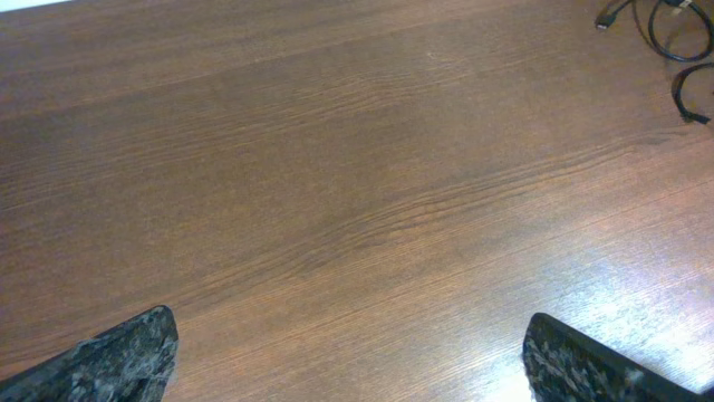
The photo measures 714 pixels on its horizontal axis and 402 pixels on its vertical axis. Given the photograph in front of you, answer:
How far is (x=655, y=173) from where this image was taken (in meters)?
0.511

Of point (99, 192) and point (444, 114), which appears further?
point (444, 114)

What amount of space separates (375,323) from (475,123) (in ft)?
0.964

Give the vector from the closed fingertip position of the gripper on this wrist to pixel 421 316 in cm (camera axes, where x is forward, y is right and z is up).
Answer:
(32.6, 7.4, -10.0)

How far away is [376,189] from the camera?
0.452 metres

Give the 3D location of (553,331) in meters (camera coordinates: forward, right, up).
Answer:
(0.085, 0.046, -0.031)

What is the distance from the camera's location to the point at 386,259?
43.2 centimetres

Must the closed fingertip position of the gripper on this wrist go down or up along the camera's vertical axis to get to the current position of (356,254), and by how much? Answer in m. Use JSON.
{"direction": "down", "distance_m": 0.028}

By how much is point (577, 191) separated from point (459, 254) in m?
0.194

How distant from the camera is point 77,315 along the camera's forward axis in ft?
1.233

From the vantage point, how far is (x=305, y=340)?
0.399 meters

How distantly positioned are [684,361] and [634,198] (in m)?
0.212

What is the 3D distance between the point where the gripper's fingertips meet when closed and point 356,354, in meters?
0.336

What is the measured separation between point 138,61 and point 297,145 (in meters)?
0.227

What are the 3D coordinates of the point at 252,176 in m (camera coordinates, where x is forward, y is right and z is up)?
(0.436, -0.127, 0.030)

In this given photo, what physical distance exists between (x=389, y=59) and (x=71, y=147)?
0.408 m

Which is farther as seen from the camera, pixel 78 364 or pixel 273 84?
pixel 273 84

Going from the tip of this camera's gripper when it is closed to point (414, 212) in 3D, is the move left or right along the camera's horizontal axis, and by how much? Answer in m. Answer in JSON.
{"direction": "right", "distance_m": 0.071}

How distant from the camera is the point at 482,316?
430 millimetres

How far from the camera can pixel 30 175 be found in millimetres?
404

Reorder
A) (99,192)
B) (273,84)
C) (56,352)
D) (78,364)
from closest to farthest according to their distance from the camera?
(78,364)
(56,352)
(99,192)
(273,84)

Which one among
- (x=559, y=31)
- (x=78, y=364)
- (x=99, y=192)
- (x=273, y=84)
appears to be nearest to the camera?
(x=78, y=364)

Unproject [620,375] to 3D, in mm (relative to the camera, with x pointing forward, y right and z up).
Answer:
(65, 48, -31)

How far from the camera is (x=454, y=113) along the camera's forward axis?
1.617 ft

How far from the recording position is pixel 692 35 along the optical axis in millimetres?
586

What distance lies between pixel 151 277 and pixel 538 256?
0.460m

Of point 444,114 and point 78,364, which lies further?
point 444,114
